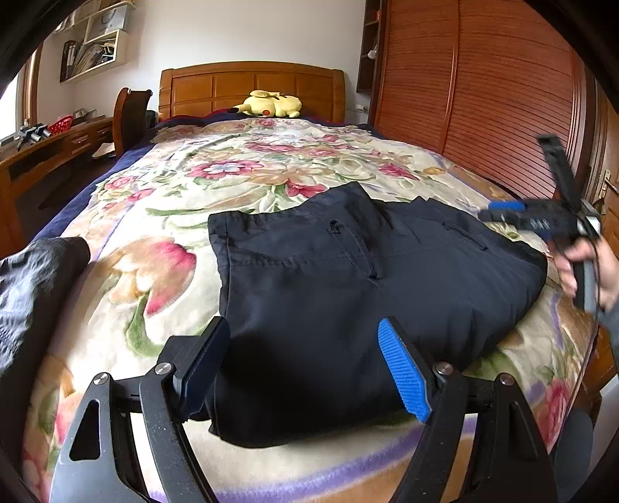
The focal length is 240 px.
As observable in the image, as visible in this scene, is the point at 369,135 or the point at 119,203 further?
the point at 369,135

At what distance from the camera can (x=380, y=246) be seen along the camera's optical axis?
9.94 inches

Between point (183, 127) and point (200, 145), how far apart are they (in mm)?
554

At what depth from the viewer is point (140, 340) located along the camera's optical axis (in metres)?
0.170

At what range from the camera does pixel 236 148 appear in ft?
2.554

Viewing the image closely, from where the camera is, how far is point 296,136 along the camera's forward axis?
1.071m

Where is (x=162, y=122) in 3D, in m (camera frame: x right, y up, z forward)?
(-0.900, 0.879, 1.140)

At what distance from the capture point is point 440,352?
0.142 metres

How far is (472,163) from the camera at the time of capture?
2.738 ft

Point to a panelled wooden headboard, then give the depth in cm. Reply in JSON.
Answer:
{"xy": [250, 86], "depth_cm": 133.0}

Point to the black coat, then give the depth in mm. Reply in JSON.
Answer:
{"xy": [347, 301], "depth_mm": 175}

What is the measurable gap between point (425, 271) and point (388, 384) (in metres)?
0.136

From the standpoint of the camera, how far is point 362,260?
0.220m

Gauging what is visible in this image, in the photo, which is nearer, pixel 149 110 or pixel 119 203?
pixel 119 203

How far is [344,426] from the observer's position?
0.371 ft

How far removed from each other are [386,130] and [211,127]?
1114 millimetres

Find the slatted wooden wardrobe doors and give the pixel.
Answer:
(483, 96)

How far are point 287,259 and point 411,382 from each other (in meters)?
0.160

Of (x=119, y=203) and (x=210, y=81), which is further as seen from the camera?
(x=210, y=81)

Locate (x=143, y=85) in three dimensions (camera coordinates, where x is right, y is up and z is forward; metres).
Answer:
(-1.160, 1.268, 1.075)

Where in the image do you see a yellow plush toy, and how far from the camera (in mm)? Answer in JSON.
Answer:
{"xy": [271, 104], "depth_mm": 1283}

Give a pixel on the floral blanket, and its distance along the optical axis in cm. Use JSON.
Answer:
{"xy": [154, 271], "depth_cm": 24.3}
